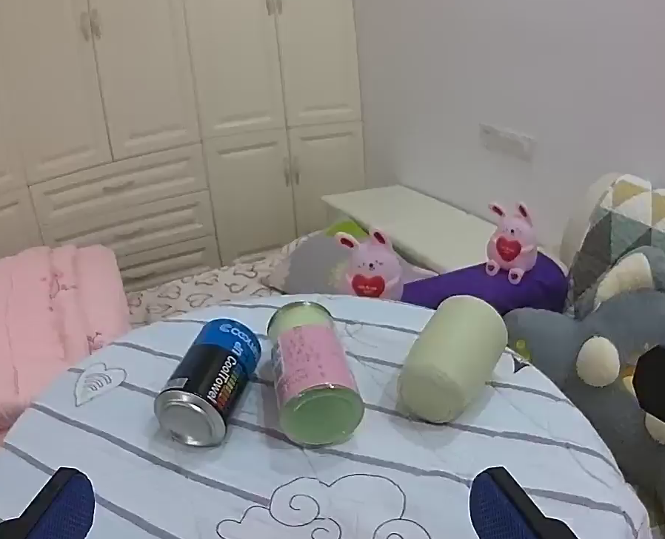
Give a pixel on a pale green cup, and its distance along the optical axis in centimeters.
(450,358), 35 centimeters
Point to the green-and-pink jar.
(313,375)
